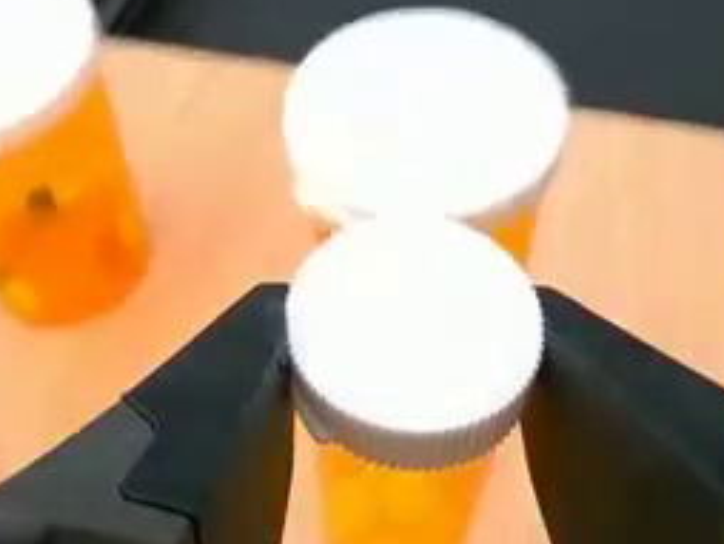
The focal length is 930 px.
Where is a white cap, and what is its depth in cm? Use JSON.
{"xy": [411, 311], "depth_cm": 9.4}
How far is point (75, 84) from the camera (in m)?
0.164
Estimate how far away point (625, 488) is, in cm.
7.4
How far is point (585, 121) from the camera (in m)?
0.230
